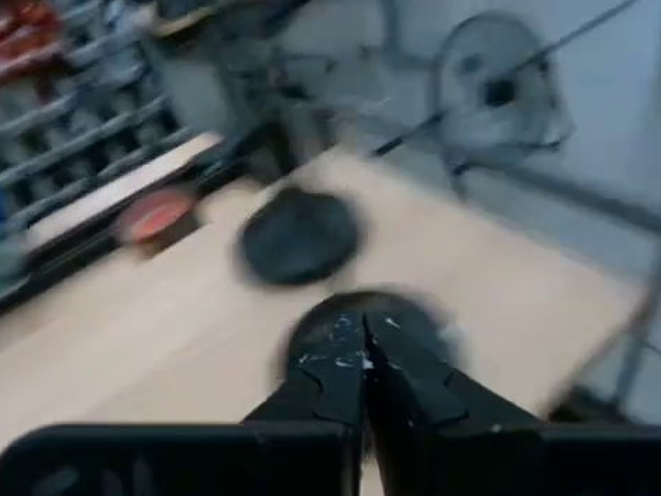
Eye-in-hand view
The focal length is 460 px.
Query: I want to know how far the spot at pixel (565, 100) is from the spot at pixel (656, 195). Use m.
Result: 0.77 m
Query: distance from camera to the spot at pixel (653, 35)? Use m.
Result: 2.44 m
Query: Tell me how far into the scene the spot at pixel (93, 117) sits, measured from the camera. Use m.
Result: 1.94 m
